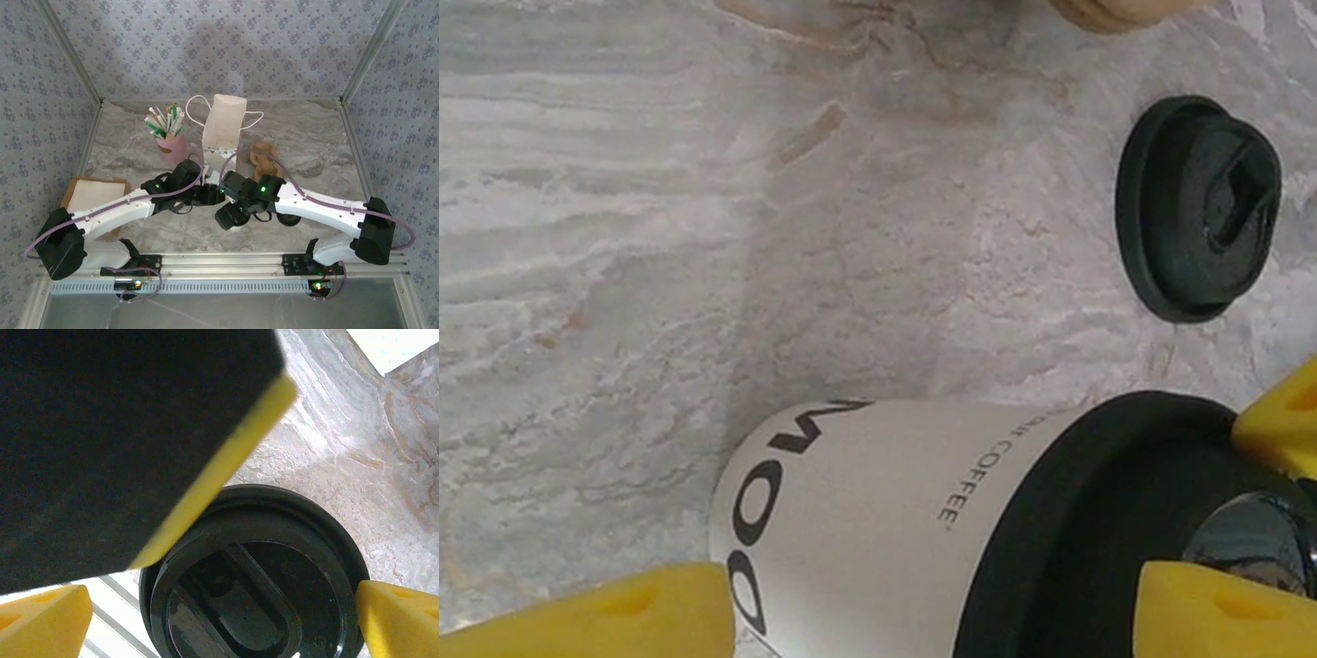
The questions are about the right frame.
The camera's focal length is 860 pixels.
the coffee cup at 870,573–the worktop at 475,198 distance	11.0 cm.
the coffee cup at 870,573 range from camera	15.2 cm.
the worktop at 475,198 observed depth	17.8 cm.
